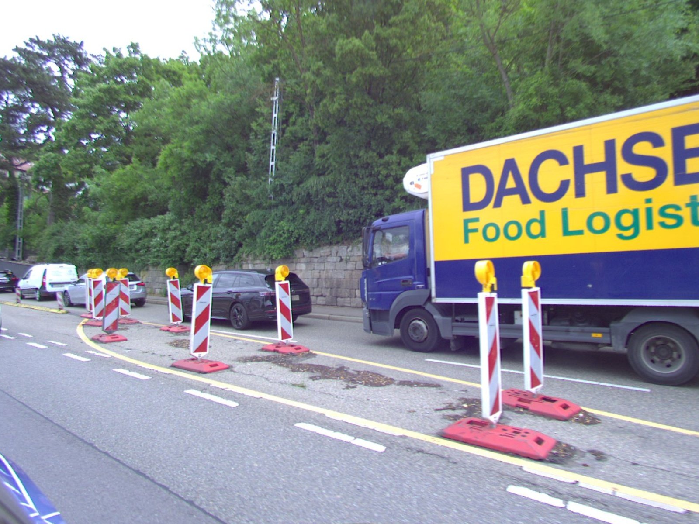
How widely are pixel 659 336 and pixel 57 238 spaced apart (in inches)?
1306

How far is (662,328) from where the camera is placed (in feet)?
17.7

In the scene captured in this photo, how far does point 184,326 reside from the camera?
11421mm

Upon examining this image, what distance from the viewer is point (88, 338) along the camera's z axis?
9.78m

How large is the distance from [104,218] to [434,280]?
24303mm

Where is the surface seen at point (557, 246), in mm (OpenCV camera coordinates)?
(2908, -215, 6023)

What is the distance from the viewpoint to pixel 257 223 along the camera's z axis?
16830 millimetres

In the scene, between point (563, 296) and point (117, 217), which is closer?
point (563, 296)

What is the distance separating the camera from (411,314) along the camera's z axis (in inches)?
305

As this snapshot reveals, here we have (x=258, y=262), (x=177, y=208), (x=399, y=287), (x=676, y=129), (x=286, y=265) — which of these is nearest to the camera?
(x=676, y=129)

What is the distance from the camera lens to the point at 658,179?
5.29 m

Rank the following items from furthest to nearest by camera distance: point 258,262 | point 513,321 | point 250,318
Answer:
point 258,262 → point 250,318 → point 513,321

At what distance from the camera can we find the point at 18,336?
33.1ft

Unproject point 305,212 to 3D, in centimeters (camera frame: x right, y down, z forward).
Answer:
(-156, -171, 1557)

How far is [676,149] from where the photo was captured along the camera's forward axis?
519cm

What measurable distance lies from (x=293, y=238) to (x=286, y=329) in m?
5.61

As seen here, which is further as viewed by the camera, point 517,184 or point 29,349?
point 29,349

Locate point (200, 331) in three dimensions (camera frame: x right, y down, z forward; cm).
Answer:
(-361, 164, 1064)

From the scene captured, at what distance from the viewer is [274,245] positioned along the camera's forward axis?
16.5 metres

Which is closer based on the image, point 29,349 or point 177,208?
point 29,349

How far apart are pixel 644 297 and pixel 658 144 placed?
1.87 m

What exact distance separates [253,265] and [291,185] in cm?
366

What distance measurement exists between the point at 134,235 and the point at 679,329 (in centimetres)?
2360
